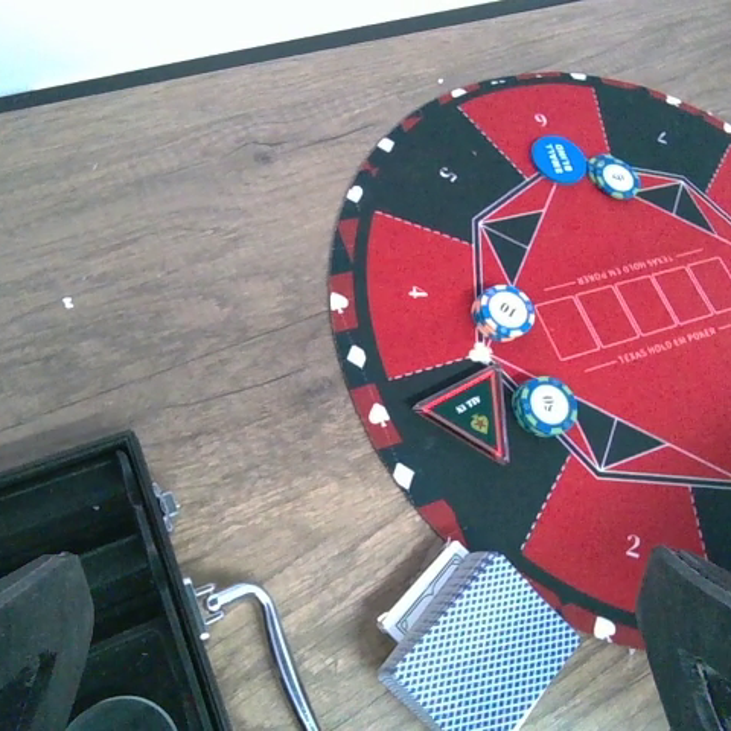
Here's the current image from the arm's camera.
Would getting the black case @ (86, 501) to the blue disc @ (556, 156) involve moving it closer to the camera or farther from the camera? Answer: Farther
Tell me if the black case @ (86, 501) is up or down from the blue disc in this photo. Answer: Down
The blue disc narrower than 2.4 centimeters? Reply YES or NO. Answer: NO
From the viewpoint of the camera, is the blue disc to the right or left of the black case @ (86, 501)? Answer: Right
